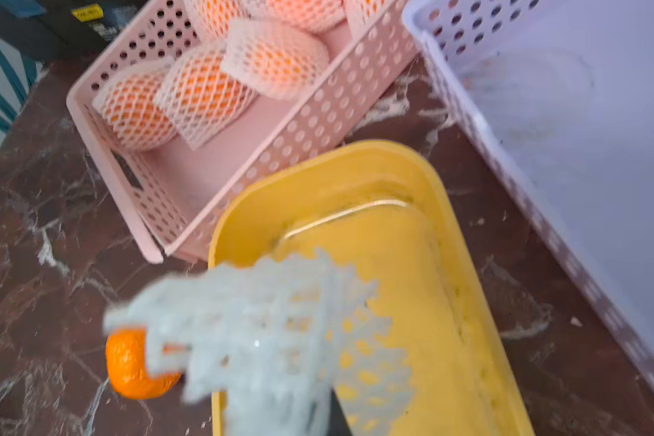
Between the orange near (x=131, y=379) and the pink basket near (x=175, y=186), which sits farther from the robot's fingertips?
=> The pink basket
gripper moves left: farther from the yellow tray near (x=361, y=203)? Return a boolean.
=> True
Ignoring horizontal offset, is the yellow tray near (x=361, y=203) down or up from the orange near (x=131, y=379) in the frame?
=> Up
